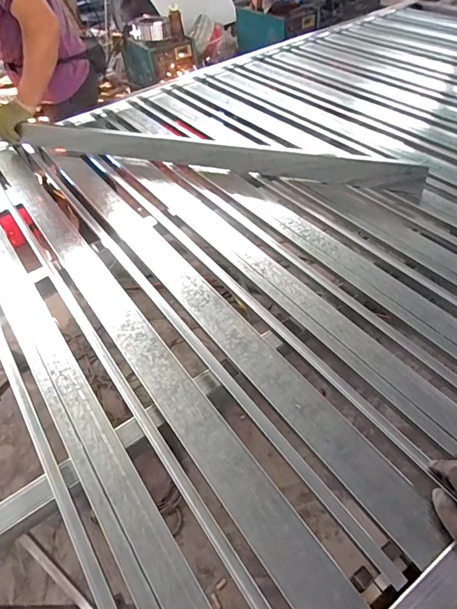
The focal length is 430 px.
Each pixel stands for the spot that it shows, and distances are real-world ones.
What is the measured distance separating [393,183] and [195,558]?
1.002 m

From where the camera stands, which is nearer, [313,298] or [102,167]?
[313,298]

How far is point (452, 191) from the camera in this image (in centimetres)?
115.8

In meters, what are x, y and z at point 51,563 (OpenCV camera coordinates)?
(-0.375, 0.551, 0.905)

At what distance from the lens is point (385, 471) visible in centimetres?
63.3

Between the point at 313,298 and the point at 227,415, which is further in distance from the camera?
the point at 313,298

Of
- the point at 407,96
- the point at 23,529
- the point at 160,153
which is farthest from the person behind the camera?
the point at 407,96

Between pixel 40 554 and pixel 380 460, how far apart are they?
74.0cm

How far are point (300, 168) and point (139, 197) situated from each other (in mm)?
479

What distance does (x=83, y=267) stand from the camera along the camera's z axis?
3.404ft

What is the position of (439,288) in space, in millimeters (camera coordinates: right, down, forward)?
(439, -33, 886)

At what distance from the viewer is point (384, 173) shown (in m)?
1.153

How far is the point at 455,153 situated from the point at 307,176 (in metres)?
0.500

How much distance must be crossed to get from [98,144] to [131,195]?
327 millimetres

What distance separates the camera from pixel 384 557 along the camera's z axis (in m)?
0.562

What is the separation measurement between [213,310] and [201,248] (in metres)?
0.228

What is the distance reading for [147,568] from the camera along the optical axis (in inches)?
22.46

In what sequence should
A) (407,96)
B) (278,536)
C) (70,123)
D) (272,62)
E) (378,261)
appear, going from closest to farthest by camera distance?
(278,536), (378,261), (70,123), (407,96), (272,62)

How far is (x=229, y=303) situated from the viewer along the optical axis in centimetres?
90.1

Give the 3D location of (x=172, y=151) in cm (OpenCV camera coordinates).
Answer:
(-17.9, -49.0, 136.3)

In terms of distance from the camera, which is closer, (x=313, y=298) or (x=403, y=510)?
(x=403, y=510)

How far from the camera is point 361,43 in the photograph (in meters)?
2.432

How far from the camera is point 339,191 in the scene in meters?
1.178
